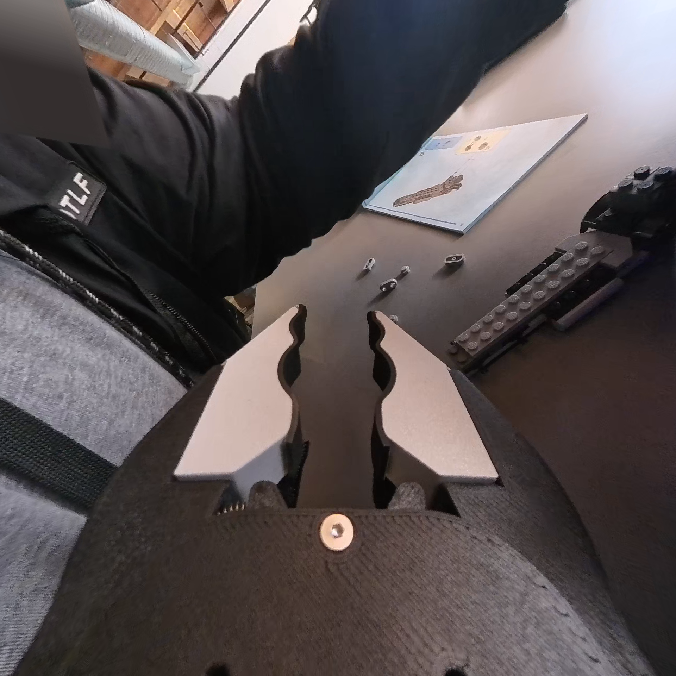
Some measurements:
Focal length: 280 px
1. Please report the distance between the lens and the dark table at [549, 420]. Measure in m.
Approximately 0.13m.
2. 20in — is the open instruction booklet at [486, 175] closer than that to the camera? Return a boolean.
True
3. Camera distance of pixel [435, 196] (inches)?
Approximately 11in.
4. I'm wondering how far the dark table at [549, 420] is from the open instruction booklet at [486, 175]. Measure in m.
Approximately 0.23m.
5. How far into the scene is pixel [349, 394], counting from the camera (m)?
Approximately 0.21m.
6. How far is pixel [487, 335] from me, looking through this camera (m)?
Approximately 0.15m.
